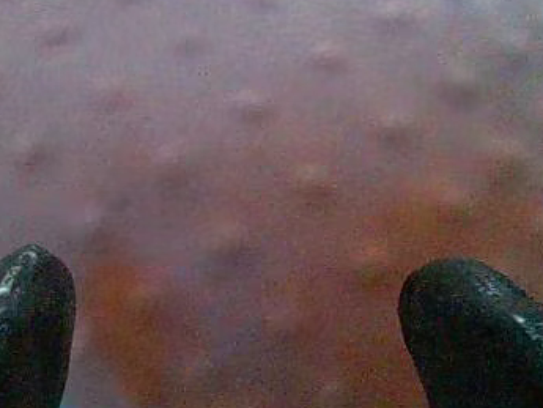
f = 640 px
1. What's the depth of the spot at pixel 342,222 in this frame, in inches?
4.8
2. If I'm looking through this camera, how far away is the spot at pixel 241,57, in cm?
13.0
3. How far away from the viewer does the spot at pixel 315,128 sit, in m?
0.126
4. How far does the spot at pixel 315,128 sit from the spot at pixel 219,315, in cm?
4.1
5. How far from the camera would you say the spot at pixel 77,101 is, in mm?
122
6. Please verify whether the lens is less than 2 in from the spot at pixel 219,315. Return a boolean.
false
